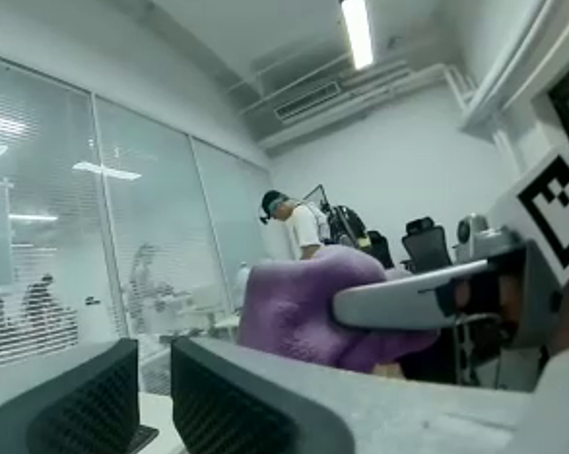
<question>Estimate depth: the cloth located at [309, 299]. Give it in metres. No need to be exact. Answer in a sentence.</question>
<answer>Looking through the camera, the cloth located at [309, 299] is about 0.23 m away.</answer>
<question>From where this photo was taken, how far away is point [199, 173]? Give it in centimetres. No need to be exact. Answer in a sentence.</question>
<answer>The distance between the lens and point [199, 173] is 216 cm.</answer>
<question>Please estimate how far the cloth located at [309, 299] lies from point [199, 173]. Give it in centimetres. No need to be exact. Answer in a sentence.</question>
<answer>The cloth located at [309, 299] and point [199, 173] sit about 209 cm from each other.</answer>
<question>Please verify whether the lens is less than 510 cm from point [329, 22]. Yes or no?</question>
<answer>yes</answer>
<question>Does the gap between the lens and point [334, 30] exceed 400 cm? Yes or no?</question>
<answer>no</answer>
